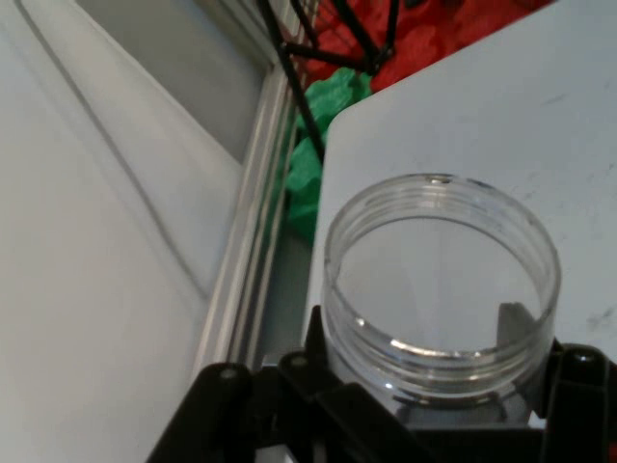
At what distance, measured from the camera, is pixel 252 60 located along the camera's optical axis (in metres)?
1.134

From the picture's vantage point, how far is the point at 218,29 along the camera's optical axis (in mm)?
1070

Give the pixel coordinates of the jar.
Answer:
(442, 280)

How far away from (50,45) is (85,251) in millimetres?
264

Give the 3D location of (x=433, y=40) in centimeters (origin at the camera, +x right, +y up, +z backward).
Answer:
(19.6, 30.2, -92.3)

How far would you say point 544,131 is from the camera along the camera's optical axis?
23.55 inches

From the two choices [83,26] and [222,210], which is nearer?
[83,26]

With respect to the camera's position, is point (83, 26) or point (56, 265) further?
point (83, 26)

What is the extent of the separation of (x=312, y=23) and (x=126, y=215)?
66.3 centimetres

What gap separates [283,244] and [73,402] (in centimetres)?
43.5

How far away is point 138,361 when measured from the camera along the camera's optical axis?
27.55 inches

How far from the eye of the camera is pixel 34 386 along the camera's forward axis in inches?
23.14

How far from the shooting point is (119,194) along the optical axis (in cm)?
75.6

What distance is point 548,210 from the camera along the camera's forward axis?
54.1 centimetres

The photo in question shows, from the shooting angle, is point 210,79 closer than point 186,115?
No

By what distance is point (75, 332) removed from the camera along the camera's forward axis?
0.645m

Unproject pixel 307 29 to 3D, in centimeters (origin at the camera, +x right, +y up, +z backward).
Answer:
(-0.3, 38.0, -109.9)

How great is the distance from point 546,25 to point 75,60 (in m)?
0.583
